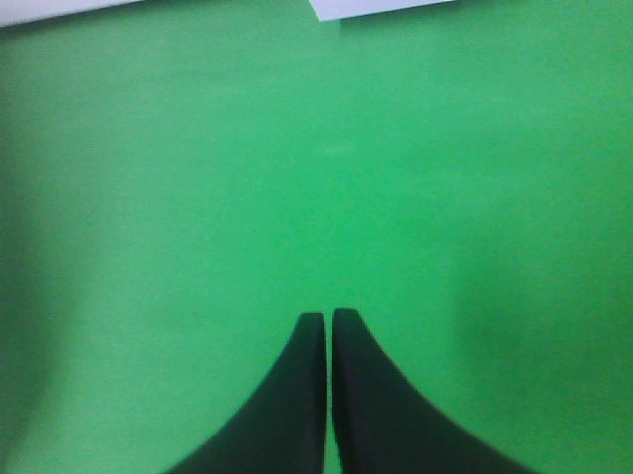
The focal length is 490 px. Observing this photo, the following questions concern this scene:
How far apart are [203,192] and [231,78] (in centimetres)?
6.8

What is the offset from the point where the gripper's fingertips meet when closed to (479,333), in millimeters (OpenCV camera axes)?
(68, 17, 89)

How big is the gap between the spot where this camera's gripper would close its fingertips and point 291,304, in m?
0.116

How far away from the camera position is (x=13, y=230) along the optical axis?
11.70 inches

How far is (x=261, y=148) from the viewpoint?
0.263 meters

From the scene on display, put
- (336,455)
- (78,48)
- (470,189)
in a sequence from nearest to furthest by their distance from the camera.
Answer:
(336,455)
(470,189)
(78,48)

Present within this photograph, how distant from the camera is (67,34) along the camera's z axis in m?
0.328

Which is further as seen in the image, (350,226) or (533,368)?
(350,226)

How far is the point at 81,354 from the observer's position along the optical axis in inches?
10.29

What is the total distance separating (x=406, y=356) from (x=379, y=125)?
0.111 metres

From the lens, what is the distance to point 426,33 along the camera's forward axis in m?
0.253

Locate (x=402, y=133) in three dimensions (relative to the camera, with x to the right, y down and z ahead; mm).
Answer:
(42, -41, 242)

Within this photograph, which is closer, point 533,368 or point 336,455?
point 336,455

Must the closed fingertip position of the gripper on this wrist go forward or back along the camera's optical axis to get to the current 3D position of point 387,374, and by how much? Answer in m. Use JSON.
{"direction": "back", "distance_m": 0.031}

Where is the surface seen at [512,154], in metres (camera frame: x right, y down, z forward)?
(0.088, -0.029, 0.224)

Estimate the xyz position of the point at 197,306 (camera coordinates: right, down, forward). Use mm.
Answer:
(-60, 45, 249)

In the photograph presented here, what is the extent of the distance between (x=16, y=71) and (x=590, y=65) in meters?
0.343

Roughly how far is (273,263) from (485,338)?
102 millimetres

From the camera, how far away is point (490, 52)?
240mm

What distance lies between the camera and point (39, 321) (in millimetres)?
275

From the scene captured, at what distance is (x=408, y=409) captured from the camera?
7.7 cm

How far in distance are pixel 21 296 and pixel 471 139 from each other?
25.8 centimetres

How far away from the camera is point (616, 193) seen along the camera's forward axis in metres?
0.208

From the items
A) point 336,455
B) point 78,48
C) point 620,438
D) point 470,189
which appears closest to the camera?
point 336,455

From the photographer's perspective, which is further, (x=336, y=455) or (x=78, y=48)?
(x=78, y=48)

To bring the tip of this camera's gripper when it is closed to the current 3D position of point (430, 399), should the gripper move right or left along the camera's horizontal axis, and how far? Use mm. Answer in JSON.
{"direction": "right", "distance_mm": 47}

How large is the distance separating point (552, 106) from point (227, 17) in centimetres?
18.6
